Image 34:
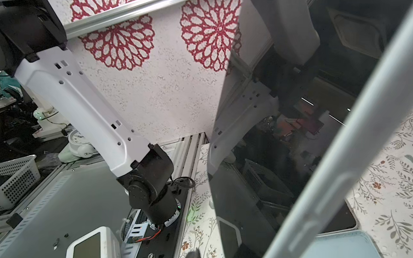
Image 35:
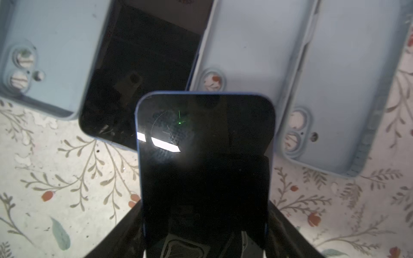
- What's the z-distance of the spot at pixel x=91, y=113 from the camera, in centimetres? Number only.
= 11.4
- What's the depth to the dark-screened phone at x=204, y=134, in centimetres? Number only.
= 7.3
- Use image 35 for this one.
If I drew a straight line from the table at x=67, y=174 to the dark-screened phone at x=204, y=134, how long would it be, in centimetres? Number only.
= 13.3
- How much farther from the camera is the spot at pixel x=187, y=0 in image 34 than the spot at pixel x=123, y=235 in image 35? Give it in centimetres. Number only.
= 50.5
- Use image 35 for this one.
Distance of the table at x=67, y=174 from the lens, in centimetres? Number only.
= 12.4
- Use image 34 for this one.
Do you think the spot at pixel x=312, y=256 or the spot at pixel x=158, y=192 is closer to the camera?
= spot at pixel x=312, y=256
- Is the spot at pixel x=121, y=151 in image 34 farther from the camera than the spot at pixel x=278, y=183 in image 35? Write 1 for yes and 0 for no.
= 1
